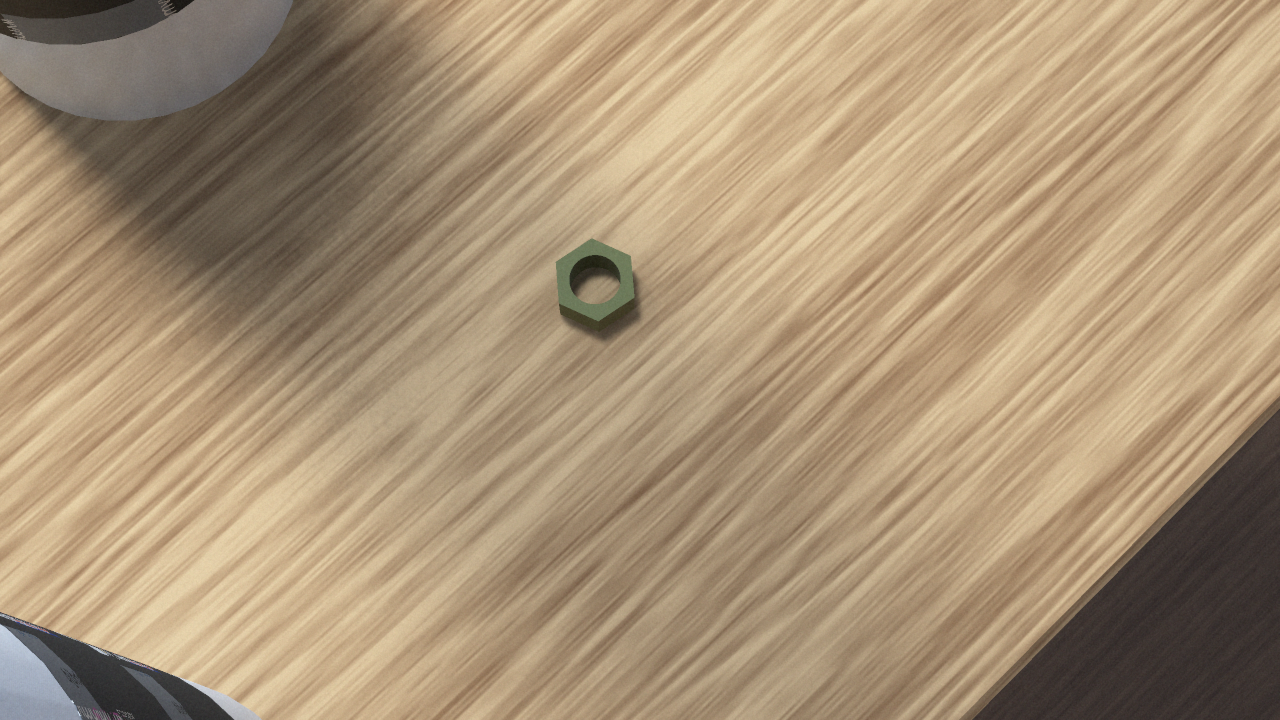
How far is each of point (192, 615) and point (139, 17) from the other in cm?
12.2

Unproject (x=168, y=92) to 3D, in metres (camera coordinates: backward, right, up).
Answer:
(-0.394, -0.102, 0.058)

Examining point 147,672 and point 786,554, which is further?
point 786,554

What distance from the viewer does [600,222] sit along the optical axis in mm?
397

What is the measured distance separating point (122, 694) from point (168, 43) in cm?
16.7

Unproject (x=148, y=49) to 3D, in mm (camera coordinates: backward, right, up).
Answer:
(-373, -101, 64)

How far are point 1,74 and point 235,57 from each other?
55mm

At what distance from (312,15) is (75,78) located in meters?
0.056

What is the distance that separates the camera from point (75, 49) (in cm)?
36.7

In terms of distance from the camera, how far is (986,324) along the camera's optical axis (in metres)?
0.391

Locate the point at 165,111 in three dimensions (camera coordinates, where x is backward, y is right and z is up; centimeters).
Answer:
(-40.1, -10.5, 5.5)

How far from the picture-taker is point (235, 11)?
15.09 inches

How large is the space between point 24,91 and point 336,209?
75 millimetres

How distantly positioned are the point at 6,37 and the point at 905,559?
0.212 meters

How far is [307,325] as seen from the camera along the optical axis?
0.391 metres

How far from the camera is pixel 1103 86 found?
1.330 feet

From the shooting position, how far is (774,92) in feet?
1.328

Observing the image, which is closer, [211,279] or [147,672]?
[147,672]

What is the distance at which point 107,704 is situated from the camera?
0.240 meters

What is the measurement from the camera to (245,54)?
1.312ft
